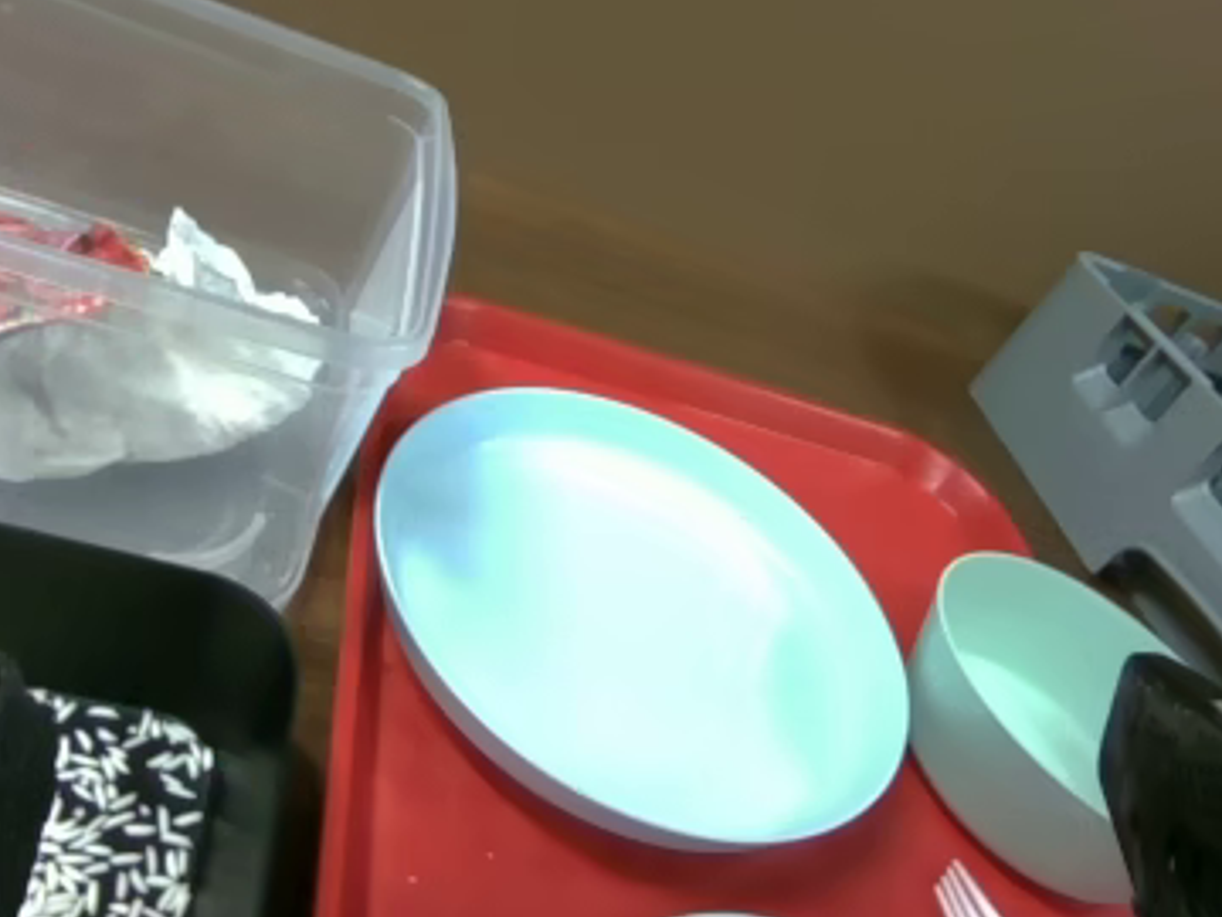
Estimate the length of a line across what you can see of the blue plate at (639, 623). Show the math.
True size ≈ 17.9 cm
Edge pixels: (390, 461), (884, 791)
Apparent size = √((884 - 390)² + (791 - 461)²) = 594 px
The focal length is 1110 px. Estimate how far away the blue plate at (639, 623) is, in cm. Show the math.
Distance = focal length × true size / apparent size = 1110 × 17.9 / 594 = 33.4 cm
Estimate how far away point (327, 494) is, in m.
0.326
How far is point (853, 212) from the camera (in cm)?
66.3
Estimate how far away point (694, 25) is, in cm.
59.3
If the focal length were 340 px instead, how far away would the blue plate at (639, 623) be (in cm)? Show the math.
Distance = focal length × true size / apparent size = 340 × 17.9 / 594 = 10.2 cm
